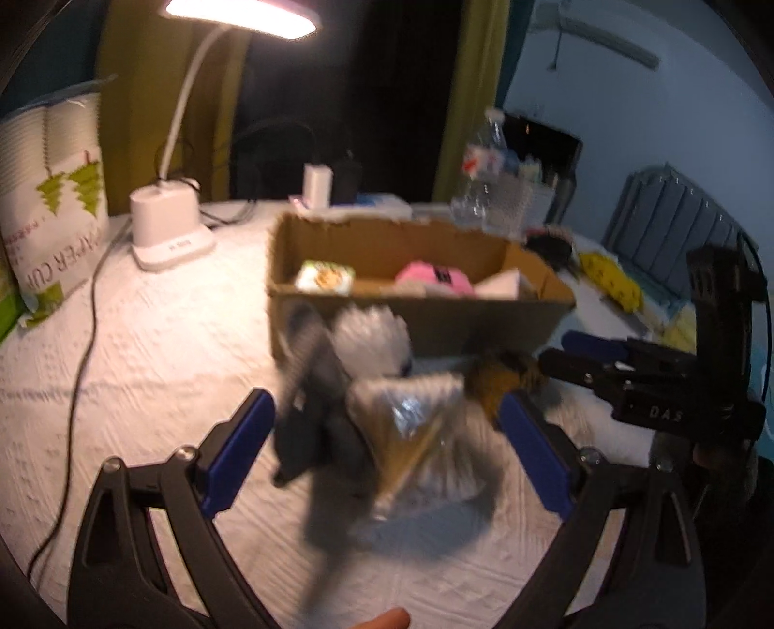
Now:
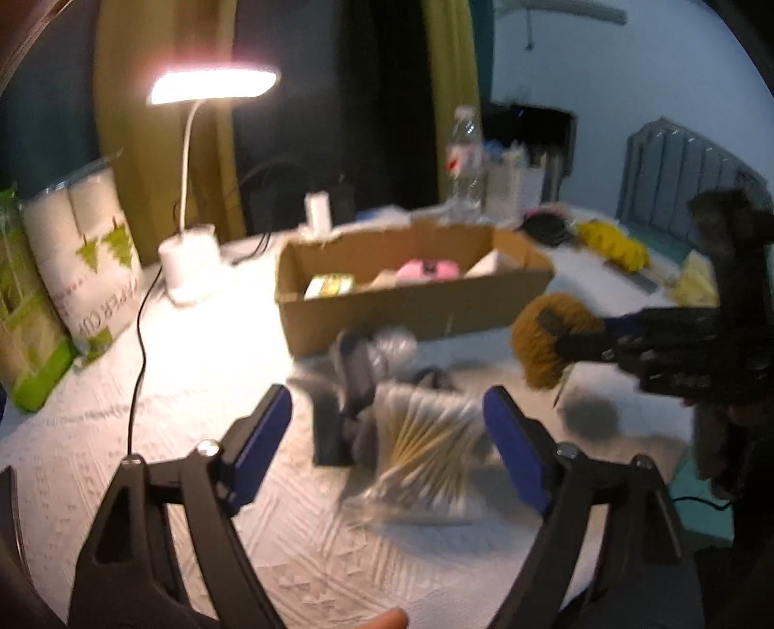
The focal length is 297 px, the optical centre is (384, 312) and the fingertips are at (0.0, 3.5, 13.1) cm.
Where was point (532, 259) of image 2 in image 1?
[550, 286]
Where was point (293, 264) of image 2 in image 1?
[286, 243]
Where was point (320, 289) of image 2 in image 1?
[315, 280]
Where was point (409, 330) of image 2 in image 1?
[412, 344]
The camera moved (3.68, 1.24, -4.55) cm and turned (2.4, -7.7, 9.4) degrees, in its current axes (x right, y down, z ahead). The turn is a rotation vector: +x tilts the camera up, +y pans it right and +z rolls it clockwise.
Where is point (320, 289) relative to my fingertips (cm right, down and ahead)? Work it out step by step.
In image 1: (315, 280)
Lens distortion: small
Without the rotation = (315, 280) rotated by (-2.4, 7.7, -9.4) degrees = (353, 301)
Parallax in x = 353 - 320 = 33 px
Pixels from centre = 353 - 384 = -31 px
Depth = (focal length · move right - pixels from centre · move ahead) / parallax = (297 · 3.68 - (-31) · (-4.55)) / 33 = (1092.96 - 141.05) / 33 = 951.91 / 33 = 28.8 cm
Right of the camera = (x - centre x) · depth / focal length = (320 - 384) · 28.8 / 297 = -6.2 cm
Down from the camera = (y - centre y) · depth / focal length = (289 - 312) · 28.8 / 297 = -2.2 cm
From the fingertips = (right, down, depth) - fingertips = (-6.2, -2.2, 28.8) - (0.0, 3.5, 13.1) = (-6.2, -5.7, 15.7) cm
Would the fingertips close on that exact spot? no
